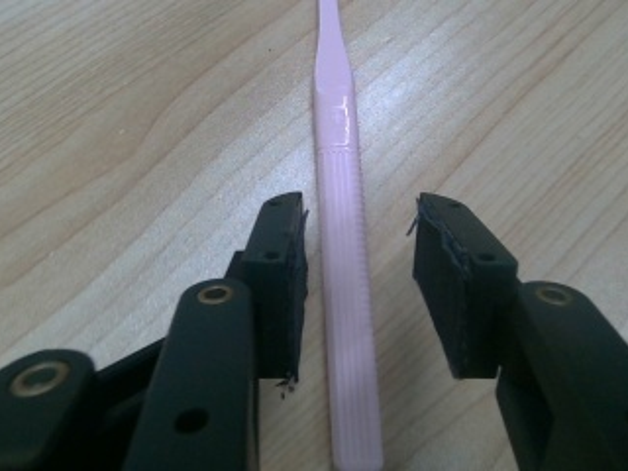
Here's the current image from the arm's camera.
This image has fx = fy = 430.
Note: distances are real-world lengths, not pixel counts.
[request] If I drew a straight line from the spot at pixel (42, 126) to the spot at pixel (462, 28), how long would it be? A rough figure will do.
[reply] 14 cm
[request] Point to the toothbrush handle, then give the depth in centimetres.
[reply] (346, 295), 12 cm
